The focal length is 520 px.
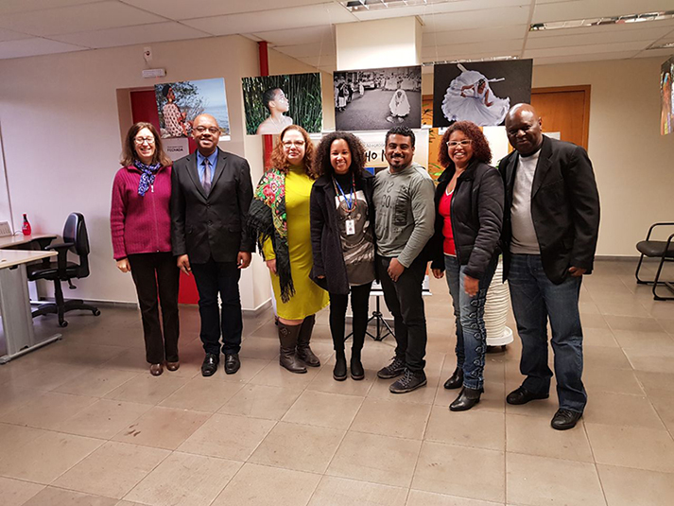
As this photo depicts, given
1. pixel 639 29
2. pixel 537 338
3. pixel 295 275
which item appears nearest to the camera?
pixel 537 338

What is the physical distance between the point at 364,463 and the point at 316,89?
263cm

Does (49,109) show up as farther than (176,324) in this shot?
Yes

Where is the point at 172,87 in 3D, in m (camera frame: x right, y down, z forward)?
(-1.34, -1.34, 4.26)

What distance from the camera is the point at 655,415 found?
282cm

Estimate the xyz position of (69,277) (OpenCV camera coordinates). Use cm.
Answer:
(-245, 23, 480)

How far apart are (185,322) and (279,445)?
93.5 inches

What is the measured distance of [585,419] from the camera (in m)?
2.78

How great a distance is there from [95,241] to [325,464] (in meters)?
3.85

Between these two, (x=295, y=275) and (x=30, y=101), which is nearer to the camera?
(x=295, y=275)

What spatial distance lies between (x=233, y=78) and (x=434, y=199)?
2417mm

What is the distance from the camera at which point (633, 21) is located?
14.8ft

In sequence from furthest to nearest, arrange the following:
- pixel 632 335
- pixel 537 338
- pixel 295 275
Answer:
pixel 632 335 → pixel 295 275 → pixel 537 338

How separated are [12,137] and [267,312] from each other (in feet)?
10.2

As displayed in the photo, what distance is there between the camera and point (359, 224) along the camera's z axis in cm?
304

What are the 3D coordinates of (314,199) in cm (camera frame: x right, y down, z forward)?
(-13, -32, 309)

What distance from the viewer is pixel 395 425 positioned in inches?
110

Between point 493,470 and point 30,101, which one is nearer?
point 493,470

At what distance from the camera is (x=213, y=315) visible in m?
3.56

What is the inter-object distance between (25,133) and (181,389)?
348 centimetres

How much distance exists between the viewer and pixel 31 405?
316cm

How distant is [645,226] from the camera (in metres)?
6.71

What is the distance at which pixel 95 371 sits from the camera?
3662mm
